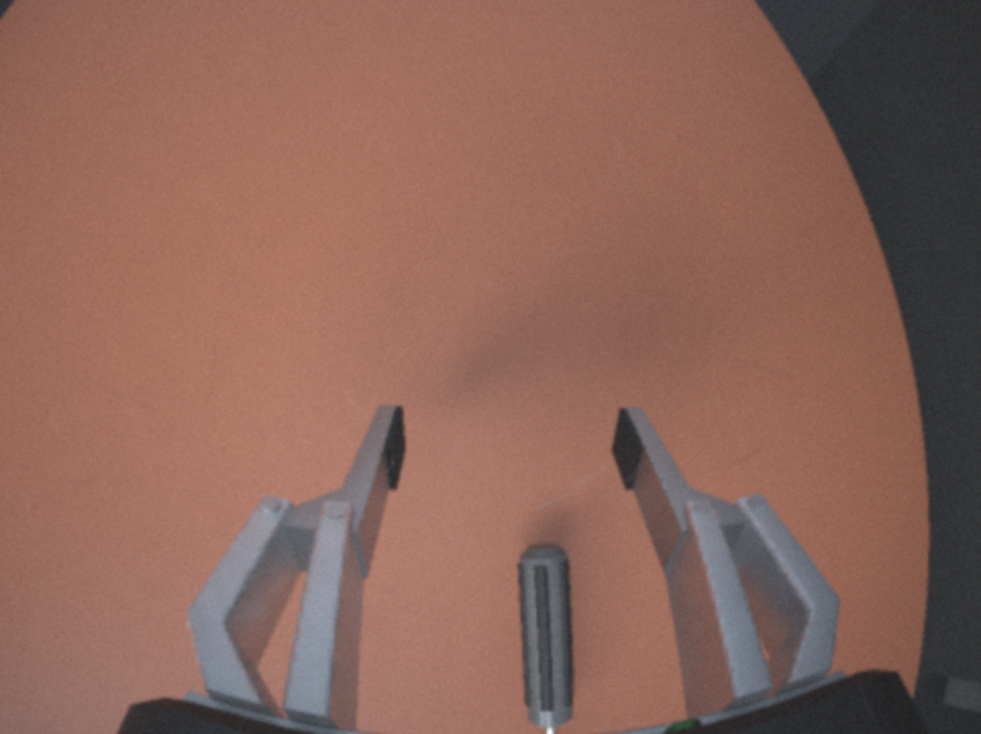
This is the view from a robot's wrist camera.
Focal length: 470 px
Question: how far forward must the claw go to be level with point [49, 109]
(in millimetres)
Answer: 88

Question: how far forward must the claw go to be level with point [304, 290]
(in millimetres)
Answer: 39

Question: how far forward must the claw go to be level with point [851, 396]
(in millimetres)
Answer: 42

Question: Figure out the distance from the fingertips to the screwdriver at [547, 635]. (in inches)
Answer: 2.7

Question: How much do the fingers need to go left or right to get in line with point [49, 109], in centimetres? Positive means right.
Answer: -25.9

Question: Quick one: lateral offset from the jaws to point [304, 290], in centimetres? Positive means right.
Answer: -7.3

